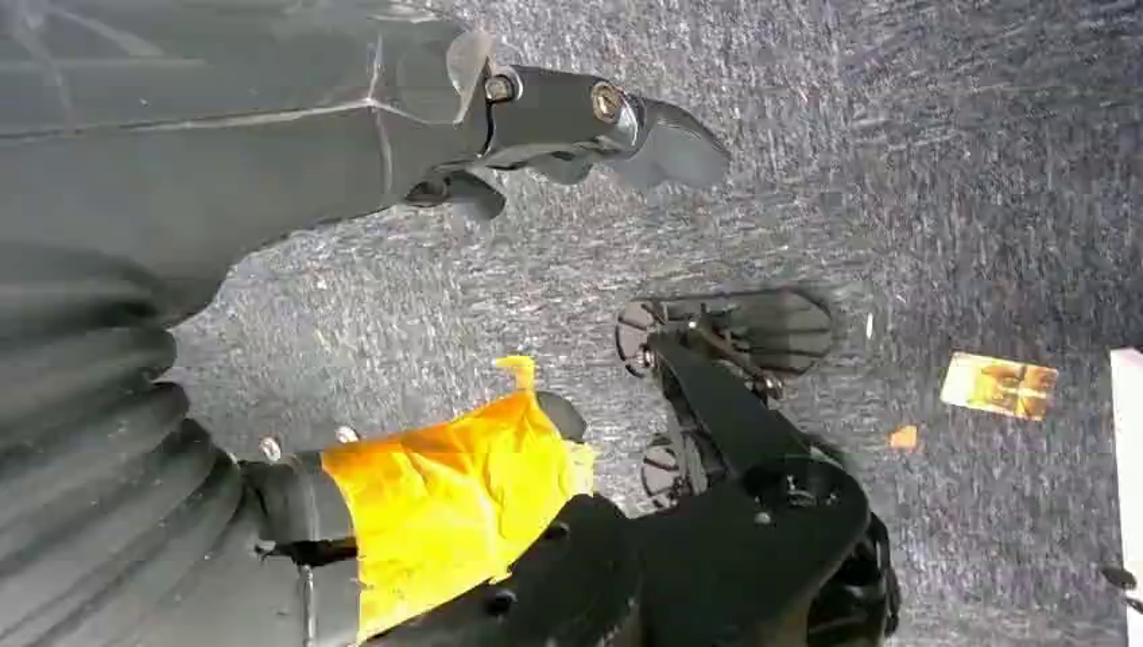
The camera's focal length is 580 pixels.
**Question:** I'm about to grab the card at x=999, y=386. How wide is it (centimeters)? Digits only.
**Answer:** 6

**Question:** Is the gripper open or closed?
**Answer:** The gripper is open, with a wide gap between its fingers.

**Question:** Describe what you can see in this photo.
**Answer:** Dark robotic fingers reach in from the left, one of them wrapped in bright yellow material, and a black mechanical arm or stand with rounded ends sits near the middle. To the right, a small yellow-orange rectangle and a smaller orange scrap lie on a speckled grey surface. Part of a white object shows at the right edge.

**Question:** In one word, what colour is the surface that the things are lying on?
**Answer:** Grey

